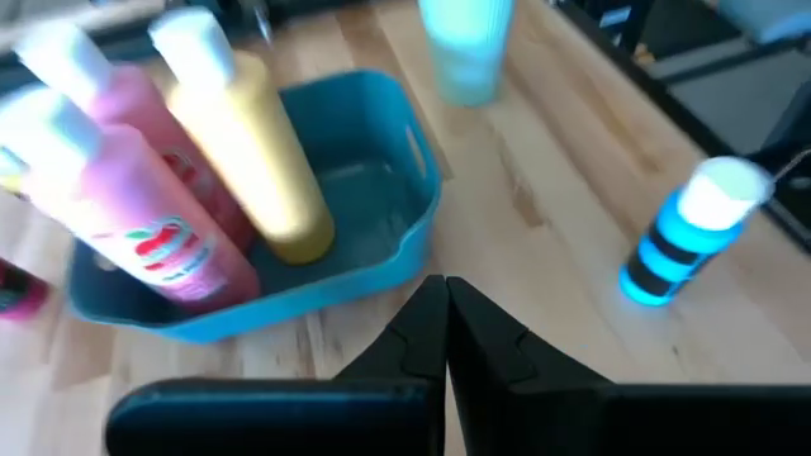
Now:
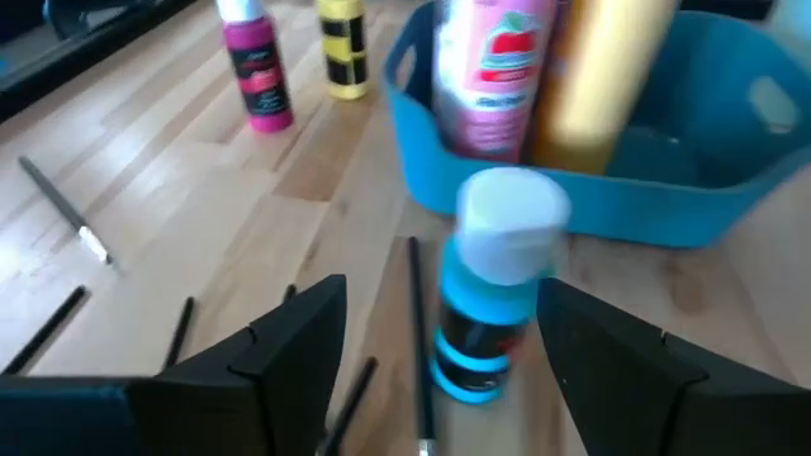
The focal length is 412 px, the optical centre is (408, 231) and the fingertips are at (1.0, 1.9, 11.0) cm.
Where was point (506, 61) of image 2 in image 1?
[160, 253]
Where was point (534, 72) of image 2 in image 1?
[199, 236]
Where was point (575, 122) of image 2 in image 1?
[274, 227]
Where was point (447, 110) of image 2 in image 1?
[150, 287]
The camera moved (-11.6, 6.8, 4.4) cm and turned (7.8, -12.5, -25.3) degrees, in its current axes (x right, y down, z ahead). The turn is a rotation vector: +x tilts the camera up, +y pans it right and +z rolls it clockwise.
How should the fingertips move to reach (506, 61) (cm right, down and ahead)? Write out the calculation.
In image 1: (160, 253)
Lens distortion: small
Without the rotation = (160, 253) rotated by (-7.8, 12.5, 25.3) degrees = (269, 223)
Shift in x = 269 - 506 = -237 px
Pixels from centre = 269 - 408 = -139 px
Depth = (focal length * move right - pixels from centre * move ahead) / shift = (412 * (-11.6) - (-139) * 4.4) / (-237) = (-4779.2 - (-611.6)) / (-237) = -4167.6 / (-237) = 17.6 cm
Right of the camera = (x - centre x) * depth / focal length = (506 - 408) * 17.6 / 412 = 4.2 cm
Down from the camera = (y - centre y) * depth / focal length = (61 - 231) * 17.6 / 412 = -7.3 cm
Offset = (right, down, depth) - fingertips = (4.2, -7.3, 17.6) - (1.0, 1.9, 11.0) = (3.2, -9.2, 6.6) cm
Between the fingers? no
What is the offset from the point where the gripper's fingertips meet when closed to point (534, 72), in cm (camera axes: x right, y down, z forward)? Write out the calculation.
In image 1: (199, 236)
Lens distortion: small
Without the rotation = (199, 236) rotated by (-7.8, 12.5, 25.3) degrees = (305, 224)
Shift in x = 305 - 534 = -229 px
Pixels from centre = 305 - 408 = -103 px
Depth = (focal length * move right - pixels from centre * move ahead) / shift = (412 * (-11.6) - (-103) * 4.4) / (-229) = (-4779.2 - (-453.2)) / (-229) = -4326 / (-229) = 18.9 cm
Right of the camera = (x - centre x) * depth / focal length = (534 - 408) * 18.9 / 412 = 5.8 cm
Down from the camera = (y - centre y) * depth / focal length = (72 - 231) * 18.9 / 412 = -7.3 cm
Offset = (right, down, depth) - fingertips = (5.8, -7.3, 18.9) - (1.0, 1.9, 11.0) = (4.8, -9.2, 7.9) cm
Between the fingers? no
